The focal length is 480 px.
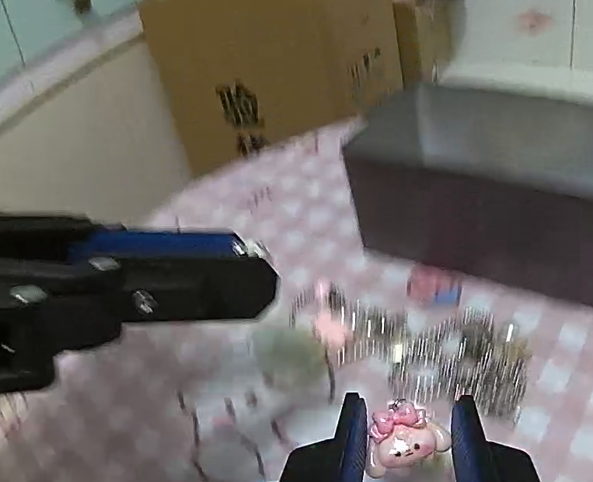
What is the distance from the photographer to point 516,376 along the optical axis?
0.18 metres

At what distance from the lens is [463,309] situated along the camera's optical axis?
214mm

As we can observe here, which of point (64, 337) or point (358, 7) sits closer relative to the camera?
point (64, 337)

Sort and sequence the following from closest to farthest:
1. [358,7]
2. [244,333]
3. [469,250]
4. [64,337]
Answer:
[64,337] → [469,250] → [244,333] → [358,7]

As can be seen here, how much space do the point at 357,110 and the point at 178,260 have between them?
2.767 feet

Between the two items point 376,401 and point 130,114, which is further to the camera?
point 130,114

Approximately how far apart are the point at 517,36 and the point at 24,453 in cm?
145.1

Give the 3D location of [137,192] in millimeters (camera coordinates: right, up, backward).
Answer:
(-369, 115, -1063)

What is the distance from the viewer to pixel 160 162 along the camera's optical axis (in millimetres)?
1101

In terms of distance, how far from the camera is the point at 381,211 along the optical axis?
237 millimetres

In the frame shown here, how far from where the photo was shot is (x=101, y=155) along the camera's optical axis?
37.79 inches

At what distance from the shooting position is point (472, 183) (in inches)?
7.56

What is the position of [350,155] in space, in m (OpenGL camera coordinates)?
(0.025, 0.041, -0.225)

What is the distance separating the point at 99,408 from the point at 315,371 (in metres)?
0.12

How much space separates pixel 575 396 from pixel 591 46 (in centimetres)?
133.9

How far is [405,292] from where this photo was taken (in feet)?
0.77

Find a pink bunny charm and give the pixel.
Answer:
(404, 444)

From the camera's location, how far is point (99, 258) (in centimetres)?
11.1
